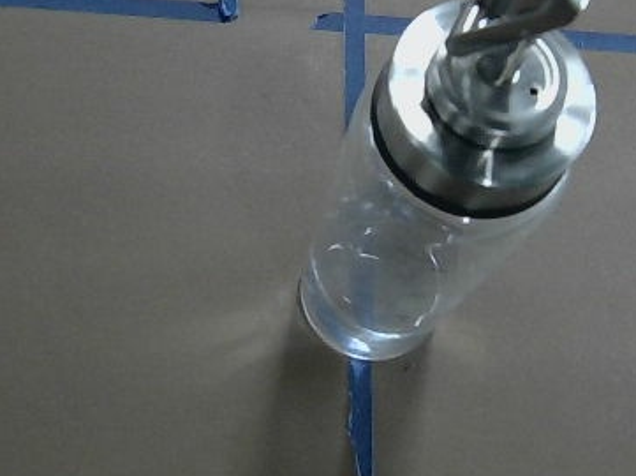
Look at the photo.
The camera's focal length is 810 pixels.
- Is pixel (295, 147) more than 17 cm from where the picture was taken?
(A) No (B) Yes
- B
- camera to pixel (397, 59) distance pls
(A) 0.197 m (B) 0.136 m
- A
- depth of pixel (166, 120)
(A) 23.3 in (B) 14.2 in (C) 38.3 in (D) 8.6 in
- B
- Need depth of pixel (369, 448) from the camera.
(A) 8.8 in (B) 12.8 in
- B
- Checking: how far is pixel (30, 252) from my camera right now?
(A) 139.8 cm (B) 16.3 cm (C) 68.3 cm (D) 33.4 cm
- D
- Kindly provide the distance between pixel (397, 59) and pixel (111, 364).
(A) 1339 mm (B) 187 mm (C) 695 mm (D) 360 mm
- B
